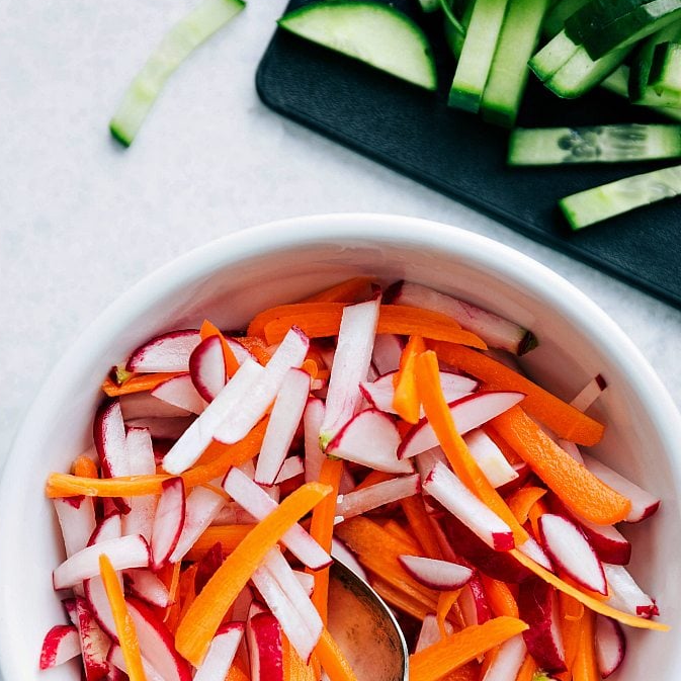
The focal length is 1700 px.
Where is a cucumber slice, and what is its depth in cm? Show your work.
Location: (366, 35)
Edges: (291, 10), (435, 66)
Span in the image = √((435 - 291)² + (66 - 10)²) = 155 px
Physical span ≈ 4.3 cm
Distance = focal length × physical span / span in the image = 1700 × 4.3 / 155 = 47.2 cm
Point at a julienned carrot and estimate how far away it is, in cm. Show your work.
Location: (333, 324)
Edges: (253, 319), (484, 341)
Span in the image = √((484 - 253)² + (341 - 319)²) = 232 px
Physical span ≈ 5.7 cm
Distance = focal length × physical span / span in the image = 1700 × 5.7 / 232 = 41.8 cm
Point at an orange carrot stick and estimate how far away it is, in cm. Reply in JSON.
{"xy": [134, 661], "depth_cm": 40.0}
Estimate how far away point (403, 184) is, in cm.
48.5
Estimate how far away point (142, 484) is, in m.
0.40
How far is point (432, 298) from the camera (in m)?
0.41
